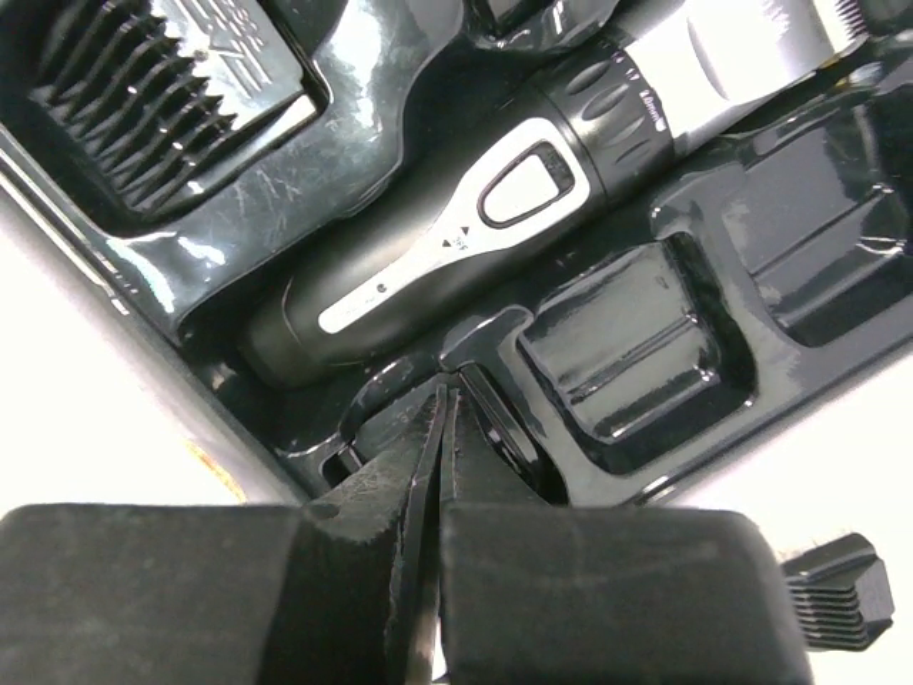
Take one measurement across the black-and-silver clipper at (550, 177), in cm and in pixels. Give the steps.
Real size ≈ 3.3 cm
Edges: (503, 107), (580, 223)
Size in the image = √((580 - 503)² + (223 - 107)²) = 139 px
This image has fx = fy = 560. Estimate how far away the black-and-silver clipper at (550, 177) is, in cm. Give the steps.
Distance = focal length × real size / size in the image = 560 × 3.3 / 139 = 13.3 cm
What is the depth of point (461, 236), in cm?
13.5
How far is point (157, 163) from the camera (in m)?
0.129
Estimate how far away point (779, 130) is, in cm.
14.3
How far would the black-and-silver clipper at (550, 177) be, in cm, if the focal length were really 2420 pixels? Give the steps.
Distance = focal length × real size / size in the image = 2420 × 3.3 / 139 = 57.5 cm
